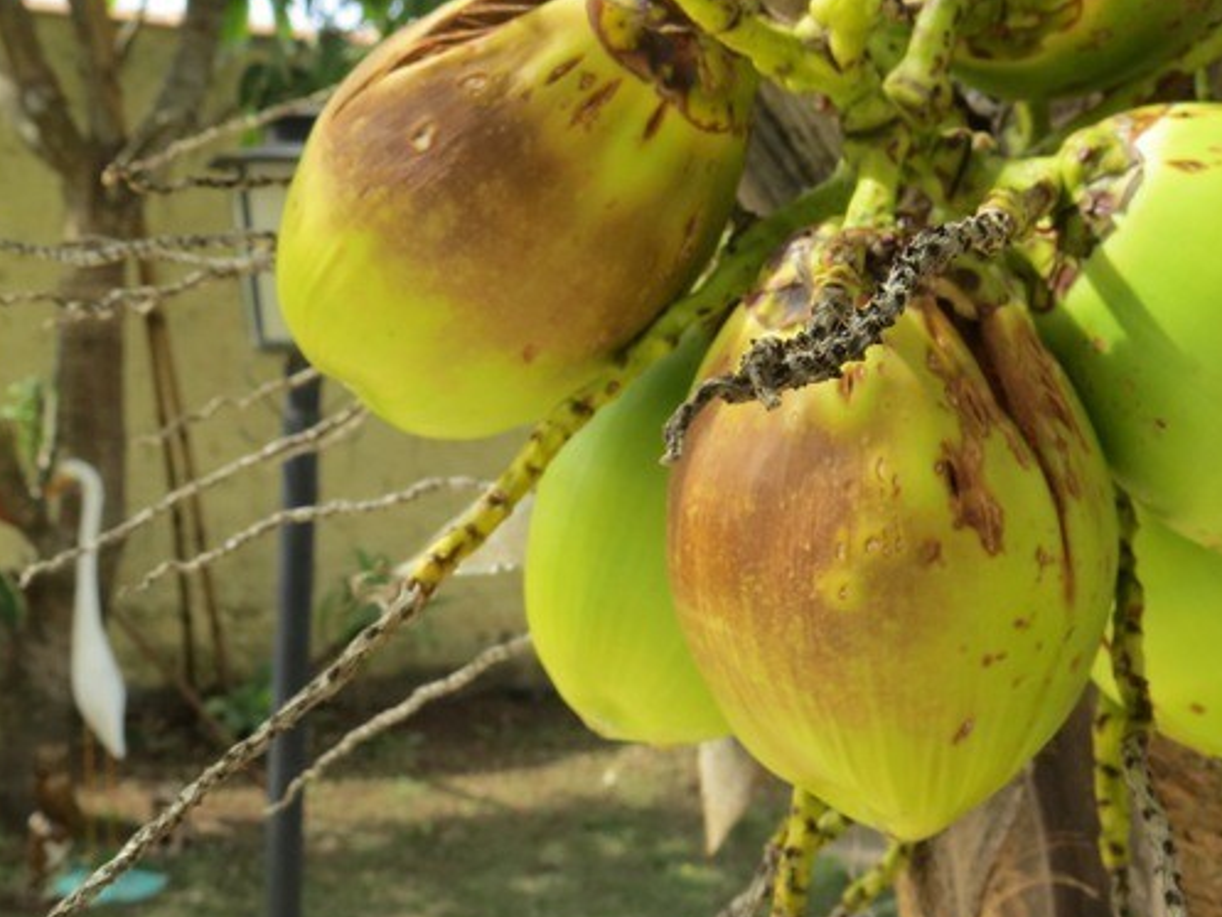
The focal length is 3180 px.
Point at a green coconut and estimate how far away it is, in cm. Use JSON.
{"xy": [896, 556], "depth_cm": 111.9}
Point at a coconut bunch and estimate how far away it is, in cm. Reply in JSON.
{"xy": [967, 384], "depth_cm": 114.4}
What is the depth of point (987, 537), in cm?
112.1
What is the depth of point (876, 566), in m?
1.120
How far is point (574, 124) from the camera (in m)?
1.266
